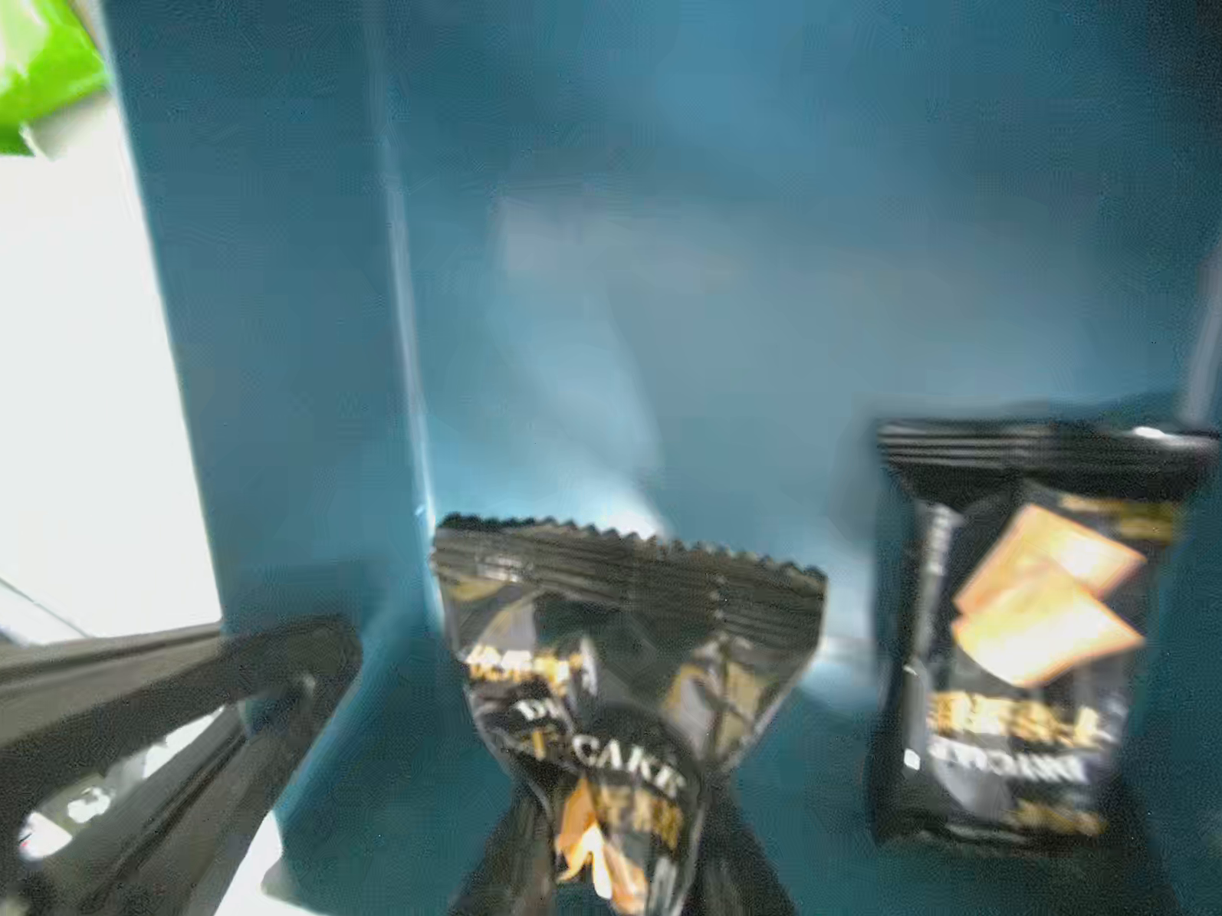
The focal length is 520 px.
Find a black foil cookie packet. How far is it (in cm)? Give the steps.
Location: (1048, 515)
Edge pixels: (1035, 850), (1049, 422)
Span in the image = √((1049 − 1035)² + (850 − 422)²) = 428 px
Physical span ≈ 9.2 cm
Distance = focal length × physical span / span in the image = 520 × 9.2 / 428 = 11.2 cm
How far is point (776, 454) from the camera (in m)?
0.13
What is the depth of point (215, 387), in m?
0.10
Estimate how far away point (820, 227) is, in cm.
11.5
